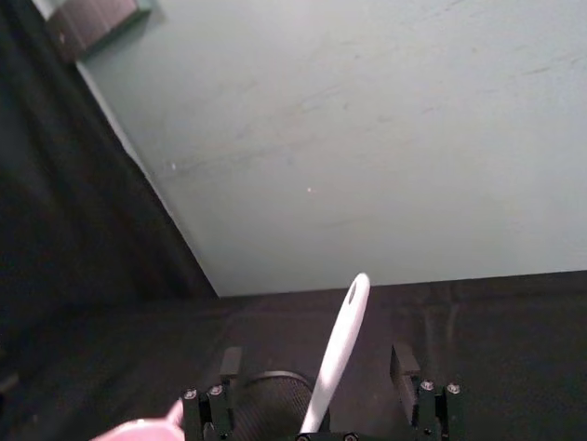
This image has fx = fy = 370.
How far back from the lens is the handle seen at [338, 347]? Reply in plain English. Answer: Along the camera's viewing axis, the handle seen at [338, 347] is 170 mm out.
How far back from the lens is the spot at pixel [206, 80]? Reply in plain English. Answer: Along the camera's viewing axis, the spot at pixel [206, 80] is 745 mm out.
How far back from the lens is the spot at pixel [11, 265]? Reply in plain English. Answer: Along the camera's viewing axis, the spot at pixel [11, 265] is 792 mm out.
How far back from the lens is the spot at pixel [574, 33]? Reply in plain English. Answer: Along the camera's viewing axis, the spot at pixel [574, 33] is 502 mm out.
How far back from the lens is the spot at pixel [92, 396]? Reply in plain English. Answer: Along the camera's viewing axis, the spot at pixel [92, 396] is 475 mm out.
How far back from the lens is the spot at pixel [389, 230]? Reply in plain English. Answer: Along the camera's viewing axis, the spot at pixel [389, 230] is 757 mm out.
